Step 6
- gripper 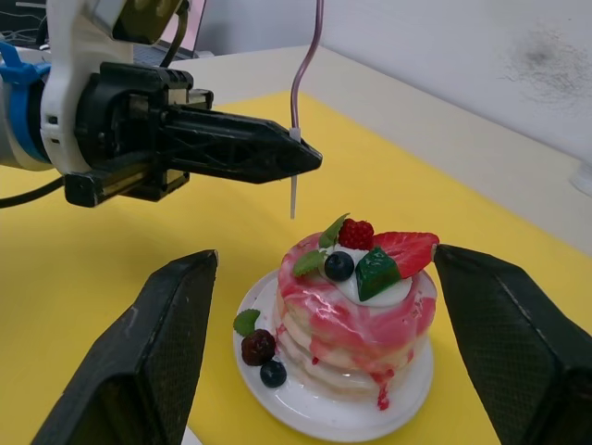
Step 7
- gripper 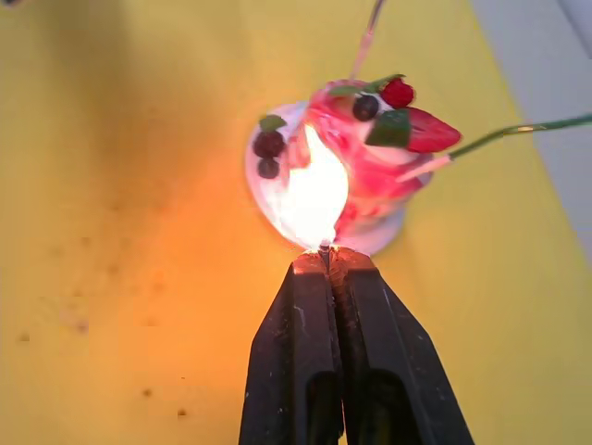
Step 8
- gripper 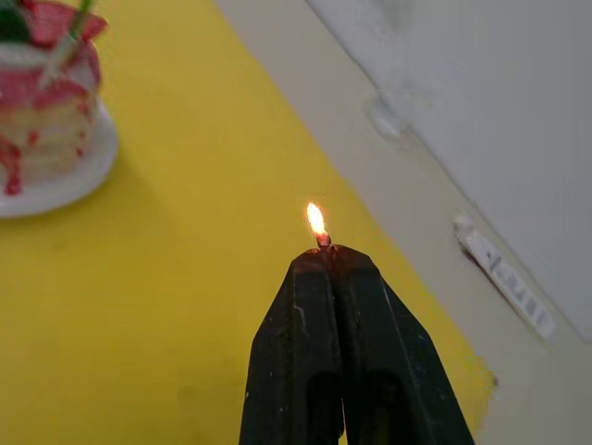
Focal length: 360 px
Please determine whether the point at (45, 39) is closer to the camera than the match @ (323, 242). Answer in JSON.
{"estimate": false}

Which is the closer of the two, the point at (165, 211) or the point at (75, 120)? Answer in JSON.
{"estimate": "point at (75, 120)"}

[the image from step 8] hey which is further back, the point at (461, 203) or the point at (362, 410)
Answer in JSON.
{"estimate": "point at (461, 203)"}

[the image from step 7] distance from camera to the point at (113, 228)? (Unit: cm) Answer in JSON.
{"estimate_cm": 19.7}

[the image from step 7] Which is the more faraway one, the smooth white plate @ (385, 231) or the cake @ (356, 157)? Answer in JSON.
{"estimate": "smooth white plate"}

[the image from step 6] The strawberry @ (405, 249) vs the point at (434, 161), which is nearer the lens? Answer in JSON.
{"estimate": "strawberry @ (405, 249)"}

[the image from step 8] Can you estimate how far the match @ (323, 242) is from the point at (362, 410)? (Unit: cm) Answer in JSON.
{"estimate_cm": 4.8}

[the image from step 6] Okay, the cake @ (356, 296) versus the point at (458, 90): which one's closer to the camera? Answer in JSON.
{"estimate": "cake @ (356, 296)"}

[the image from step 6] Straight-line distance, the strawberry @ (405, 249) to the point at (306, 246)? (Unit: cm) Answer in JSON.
{"estimate_cm": 5.2}

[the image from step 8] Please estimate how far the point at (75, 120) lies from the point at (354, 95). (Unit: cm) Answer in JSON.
{"estimate_cm": 43.6}

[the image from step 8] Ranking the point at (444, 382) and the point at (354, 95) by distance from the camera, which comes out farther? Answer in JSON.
{"estimate": "point at (354, 95)"}

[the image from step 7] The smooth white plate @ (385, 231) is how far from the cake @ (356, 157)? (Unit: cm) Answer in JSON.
{"estimate_cm": 6.8}

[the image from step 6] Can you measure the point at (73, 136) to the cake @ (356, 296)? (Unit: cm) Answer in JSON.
{"estimate_cm": 14.5}

